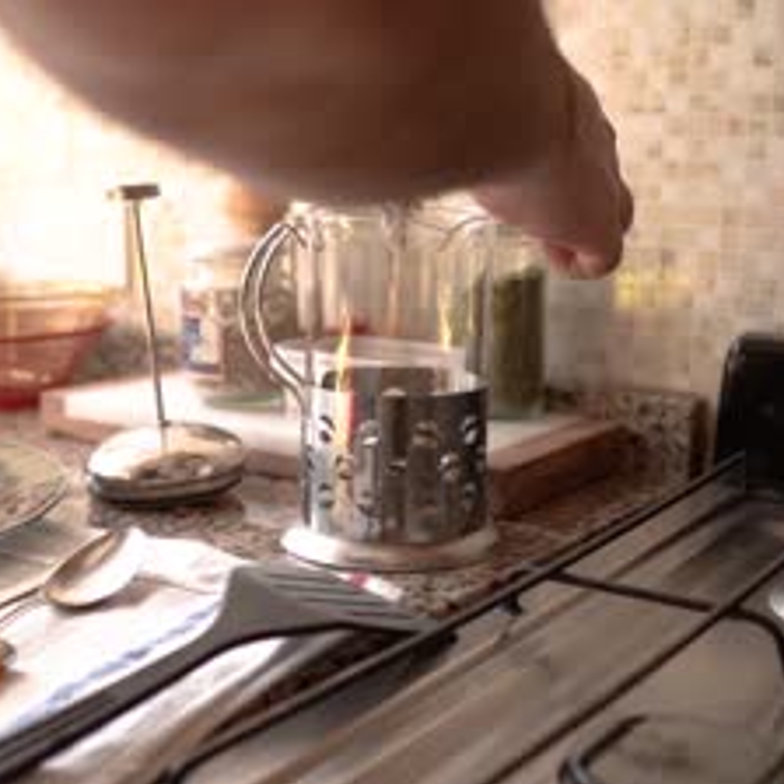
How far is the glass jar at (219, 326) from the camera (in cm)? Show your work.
Edge pixels: (236, 242), (236, 404)
Real size ≈ 12.7 cm
Apparent size = 404 - 242 = 162 px
Focal length ≈ 1400 px
Depth = focal length × real size / apparent size = 1400 × 12.7 / 162 = 109.8 cm
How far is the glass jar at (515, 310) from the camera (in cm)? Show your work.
Edge pixels: (514, 232), (509, 418)
Real size ≈ 13.2 cm
Apparent size = √((514 - 509)² + (418 - 232)²) = 186 px
Depth = focal length × real size / apparent size = 1400 × 13.2 / 186 = 99.4 cm
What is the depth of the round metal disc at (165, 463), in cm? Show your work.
Edge pixels: (86, 472), (244, 452)
Real size ≈ 10.3 cm
Apparent size = √((244 - 86)² + (472 - 452)²) = 159 px
Depth = focal length × real size / apparent size = 1400 × 10.3 / 159 = 90.7 cm
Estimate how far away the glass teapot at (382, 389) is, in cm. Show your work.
Edge pixels: (350, 211), (382, 572)
Real size ≈ 20.7 cm
Apparent size = √((382 - 350)² + (572 - 211)²) = 362 px
Depth = focal length × real size / apparent size = 1400 × 20.7 / 362 = 80.1 cm
